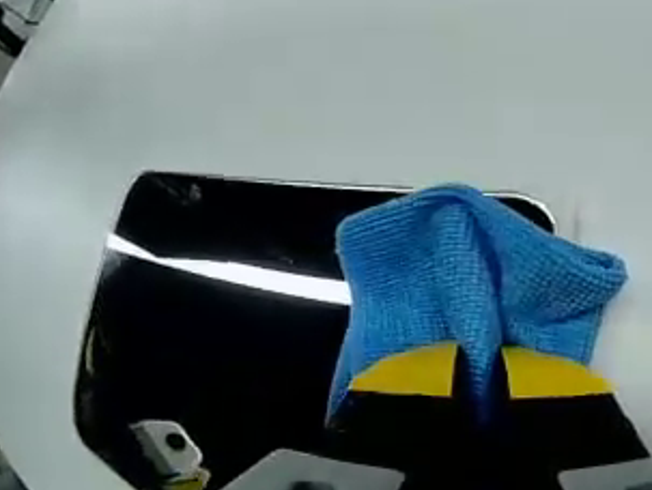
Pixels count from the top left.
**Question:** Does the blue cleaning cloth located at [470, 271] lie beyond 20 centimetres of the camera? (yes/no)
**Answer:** no

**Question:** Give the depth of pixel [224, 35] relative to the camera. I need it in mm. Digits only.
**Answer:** 264

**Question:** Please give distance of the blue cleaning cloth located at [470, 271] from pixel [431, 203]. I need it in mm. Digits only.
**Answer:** 21

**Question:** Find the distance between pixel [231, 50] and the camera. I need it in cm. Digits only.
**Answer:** 25

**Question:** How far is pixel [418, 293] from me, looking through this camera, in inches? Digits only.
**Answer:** 5

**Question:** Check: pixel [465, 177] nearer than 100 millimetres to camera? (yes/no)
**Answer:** no

